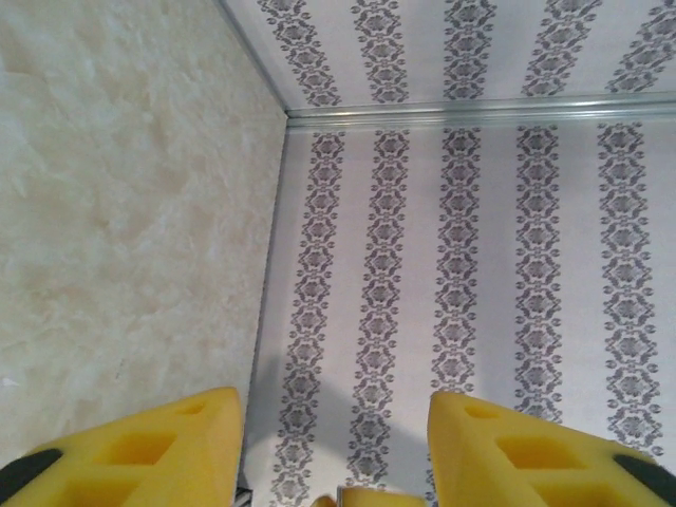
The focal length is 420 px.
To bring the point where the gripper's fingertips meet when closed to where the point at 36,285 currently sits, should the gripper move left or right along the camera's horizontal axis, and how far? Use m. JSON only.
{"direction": "left", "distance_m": 0.238}

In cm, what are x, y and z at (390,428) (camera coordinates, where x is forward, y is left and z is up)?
(71.3, -10.2, -29.5)

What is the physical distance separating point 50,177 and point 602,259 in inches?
30.60

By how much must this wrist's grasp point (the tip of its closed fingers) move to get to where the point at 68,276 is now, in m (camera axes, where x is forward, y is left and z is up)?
(0.265, 0.230, 0.018)

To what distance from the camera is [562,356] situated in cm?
67.5

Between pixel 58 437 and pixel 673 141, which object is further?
pixel 673 141

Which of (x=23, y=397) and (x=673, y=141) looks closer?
(x=23, y=397)

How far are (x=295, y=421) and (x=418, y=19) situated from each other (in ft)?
2.280

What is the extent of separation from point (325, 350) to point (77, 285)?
0.481 m

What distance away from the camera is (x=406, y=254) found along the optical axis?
77.9cm

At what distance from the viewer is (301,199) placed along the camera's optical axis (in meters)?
0.856

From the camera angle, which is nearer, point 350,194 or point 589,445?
point 589,445

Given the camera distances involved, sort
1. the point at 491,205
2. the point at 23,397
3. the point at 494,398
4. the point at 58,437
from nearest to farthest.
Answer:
the point at 23,397 < the point at 58,437 < the point at 494,398 < the point at 491,205

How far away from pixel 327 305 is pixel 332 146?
0.333m

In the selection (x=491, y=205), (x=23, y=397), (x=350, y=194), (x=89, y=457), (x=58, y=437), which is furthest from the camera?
(x=350, y=194)

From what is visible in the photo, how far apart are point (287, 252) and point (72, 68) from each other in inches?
20.61

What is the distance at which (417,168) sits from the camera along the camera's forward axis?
0.812 metres

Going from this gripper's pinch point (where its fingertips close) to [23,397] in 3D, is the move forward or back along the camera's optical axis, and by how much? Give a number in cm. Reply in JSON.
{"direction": "forward", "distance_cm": 23.1}

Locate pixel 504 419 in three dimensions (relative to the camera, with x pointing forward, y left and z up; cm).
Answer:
(7.5, -3.1, -2.9)

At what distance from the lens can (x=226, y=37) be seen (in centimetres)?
59.5

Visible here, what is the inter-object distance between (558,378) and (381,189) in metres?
0.452

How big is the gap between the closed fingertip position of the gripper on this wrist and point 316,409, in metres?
0.698

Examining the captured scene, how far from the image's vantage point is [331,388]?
2.468 ft

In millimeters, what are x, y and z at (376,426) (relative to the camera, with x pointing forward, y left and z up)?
(719, -79, -294)

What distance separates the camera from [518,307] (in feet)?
2.328

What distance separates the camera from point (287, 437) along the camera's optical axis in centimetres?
74.7

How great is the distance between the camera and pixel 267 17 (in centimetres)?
63.6
